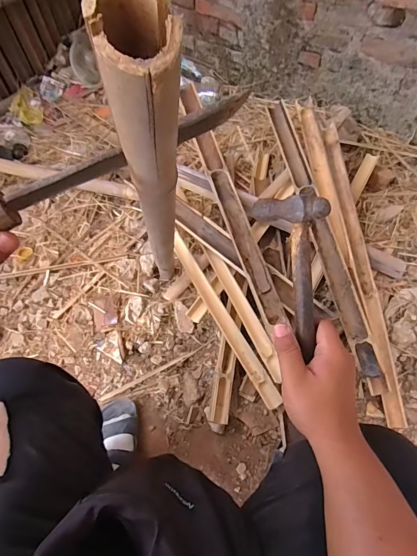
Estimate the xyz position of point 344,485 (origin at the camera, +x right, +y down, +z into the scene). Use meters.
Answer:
(0.121, 0.185, 0.297)

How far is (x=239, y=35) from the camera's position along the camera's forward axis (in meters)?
1.329

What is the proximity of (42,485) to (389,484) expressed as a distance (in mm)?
372

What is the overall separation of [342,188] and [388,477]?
0.779m

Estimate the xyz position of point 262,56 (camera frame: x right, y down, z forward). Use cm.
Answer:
(19.8, -79.0, 132.3)

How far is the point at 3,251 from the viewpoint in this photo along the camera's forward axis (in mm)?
284

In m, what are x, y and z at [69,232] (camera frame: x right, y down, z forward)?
(-0.410, -0.130, 1.091)

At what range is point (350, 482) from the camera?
295 millimetres

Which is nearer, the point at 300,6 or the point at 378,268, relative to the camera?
the point at 378,268

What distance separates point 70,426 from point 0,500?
107 millimetres

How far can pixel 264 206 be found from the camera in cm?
36.2

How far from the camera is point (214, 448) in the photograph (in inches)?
30.51

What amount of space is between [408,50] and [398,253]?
2.142 feet

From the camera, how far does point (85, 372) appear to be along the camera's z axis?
878 millimetres

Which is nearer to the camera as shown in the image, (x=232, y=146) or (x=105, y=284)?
(x=105, y=284)

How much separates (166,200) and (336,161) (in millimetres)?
735

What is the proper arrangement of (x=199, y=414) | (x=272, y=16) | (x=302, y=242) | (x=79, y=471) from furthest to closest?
(x=272, y=16) → (x=199, y=414) → (x=79, y=471) → (x=302, y=242)

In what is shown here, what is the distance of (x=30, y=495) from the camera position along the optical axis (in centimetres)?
38.6

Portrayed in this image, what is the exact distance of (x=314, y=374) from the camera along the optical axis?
0.327 meters

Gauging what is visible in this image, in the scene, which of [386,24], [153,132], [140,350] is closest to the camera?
[153,132]

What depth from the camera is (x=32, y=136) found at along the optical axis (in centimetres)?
135.9

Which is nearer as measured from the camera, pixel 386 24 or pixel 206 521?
pixel 206 521

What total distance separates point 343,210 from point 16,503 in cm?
88.2
